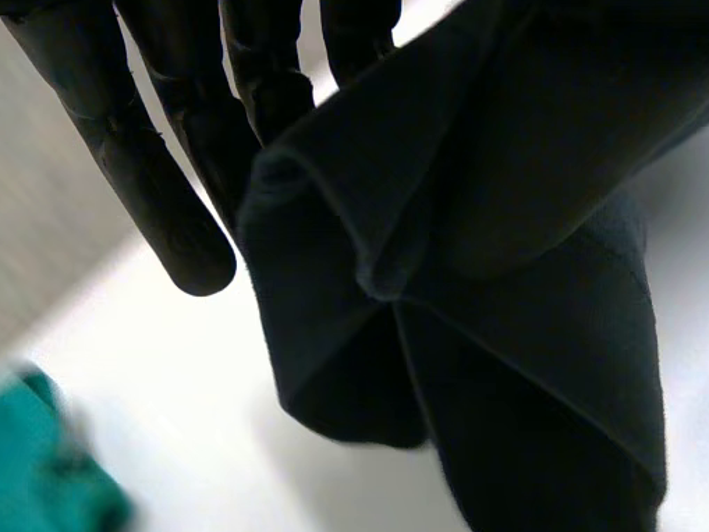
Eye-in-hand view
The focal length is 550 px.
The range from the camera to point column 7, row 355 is 0.538 m.
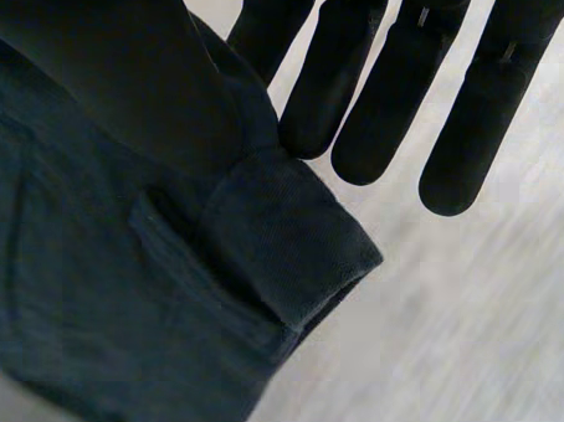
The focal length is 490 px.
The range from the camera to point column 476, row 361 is 0.495 m.
